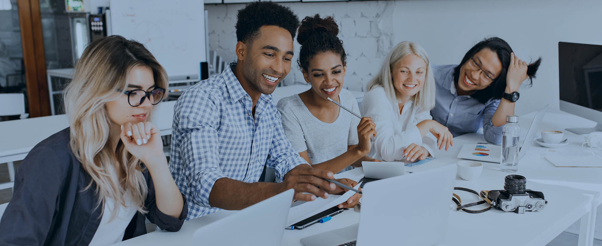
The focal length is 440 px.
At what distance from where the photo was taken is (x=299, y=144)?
1.69 m

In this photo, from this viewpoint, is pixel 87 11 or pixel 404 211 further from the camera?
pixel 87 11

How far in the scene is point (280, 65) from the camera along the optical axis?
1419mm

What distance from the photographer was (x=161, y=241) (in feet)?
3.41

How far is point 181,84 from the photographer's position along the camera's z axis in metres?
3.97

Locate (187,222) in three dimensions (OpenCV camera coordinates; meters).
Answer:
(-0.30, 0.26, 1.16)

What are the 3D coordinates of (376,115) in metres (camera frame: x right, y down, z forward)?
(0.31, -0.03, 1.82)

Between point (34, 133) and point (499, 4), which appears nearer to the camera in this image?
point (34, 133)

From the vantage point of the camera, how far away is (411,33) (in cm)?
333

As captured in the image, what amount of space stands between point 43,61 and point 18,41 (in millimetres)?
294

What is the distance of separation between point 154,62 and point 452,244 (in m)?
0.85

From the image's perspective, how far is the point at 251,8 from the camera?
1.48 metres

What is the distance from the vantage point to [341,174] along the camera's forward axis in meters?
1.52

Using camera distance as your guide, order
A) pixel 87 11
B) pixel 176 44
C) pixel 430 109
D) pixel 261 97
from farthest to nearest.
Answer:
pixel 87 11
pixel 176 44
pixel 430 109
pixel 261 97

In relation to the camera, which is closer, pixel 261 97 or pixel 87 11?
pixel 261 97

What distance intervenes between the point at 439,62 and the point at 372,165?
7.03ft

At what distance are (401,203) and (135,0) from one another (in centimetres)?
303

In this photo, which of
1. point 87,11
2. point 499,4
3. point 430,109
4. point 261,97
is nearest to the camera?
point 261,97

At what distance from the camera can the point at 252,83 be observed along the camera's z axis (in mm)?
1416

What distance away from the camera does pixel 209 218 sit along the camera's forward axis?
3.88ft

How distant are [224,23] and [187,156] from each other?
3.73 meters

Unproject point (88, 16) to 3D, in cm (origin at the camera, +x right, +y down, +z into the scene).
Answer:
(-162, -82, 337)

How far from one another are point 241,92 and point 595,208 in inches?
45.4
